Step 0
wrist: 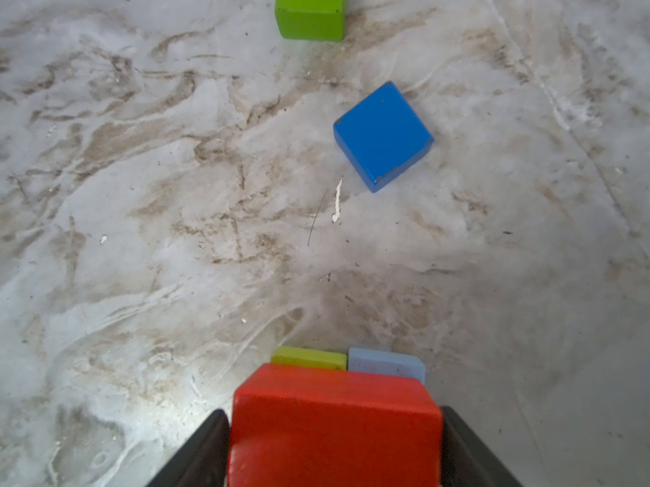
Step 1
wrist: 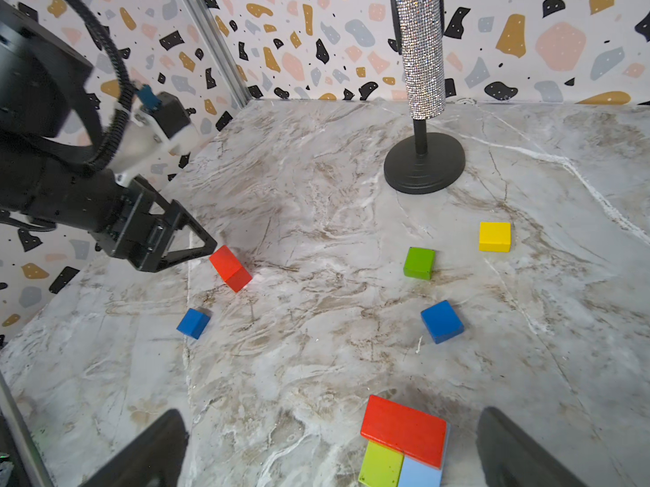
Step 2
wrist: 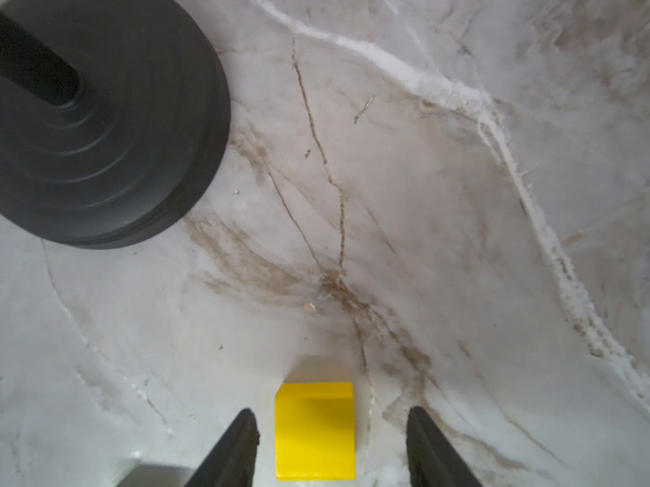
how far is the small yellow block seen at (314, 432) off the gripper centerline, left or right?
Probably 5 mm to the left.
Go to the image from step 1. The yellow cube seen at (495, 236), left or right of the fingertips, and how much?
My estimate is 181 mm to the right.
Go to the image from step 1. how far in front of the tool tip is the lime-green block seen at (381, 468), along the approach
Something like 80 mm.
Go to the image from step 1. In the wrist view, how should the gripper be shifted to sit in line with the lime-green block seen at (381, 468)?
I'd say 41 mm to the right and 165 mm down.
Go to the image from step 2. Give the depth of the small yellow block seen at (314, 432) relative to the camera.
Its depth is about 112 mm.
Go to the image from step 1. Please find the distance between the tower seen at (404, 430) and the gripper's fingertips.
About 160 mm.
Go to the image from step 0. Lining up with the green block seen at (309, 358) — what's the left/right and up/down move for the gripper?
You'd go 8 mm to the left and 0 mm up.
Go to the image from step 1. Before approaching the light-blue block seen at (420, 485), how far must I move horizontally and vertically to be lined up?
Just 68 mm to the right and 162 mm down.
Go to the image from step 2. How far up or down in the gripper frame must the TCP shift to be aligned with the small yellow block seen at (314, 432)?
19 mm down in the wrist view.
